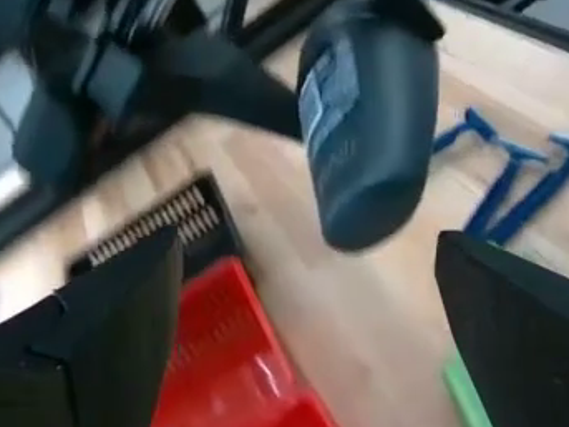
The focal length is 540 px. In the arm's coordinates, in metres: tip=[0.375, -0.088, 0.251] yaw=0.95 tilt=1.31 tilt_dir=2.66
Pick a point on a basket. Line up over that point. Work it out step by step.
Basket: pixel (193, 208)
Going straight down, the gripper lands: below the picture
Error right in the picture ≈ -0.175 m
Error up in the picture ≈ 0.277 m
Picture right, in the arm's axes = (cos(yaw), sin(yaw)) = (cos(0.95), sin(0.95)) = (0.582, 0.813)
Picture up, in the arm's axes = (-sin(yaw), cos(yaw)) = (-0.813, 0.582)
Move = error right * picture right + error up * picture up = -0.175 * (0.582, 0.813) + 0.277 * (-0.813, 0.582) = (-0.327, 0.019) m
Target = tip + move = (0.375, -0.088) + (-0.327, 0.019) = (0.048, -0.069) m
Length of the move = sqrt((-0.327)^2 + 0.019^2) = 0.328 m
Lined up before the move (within 0.02 m)? 0.328 >= 0.02, so no
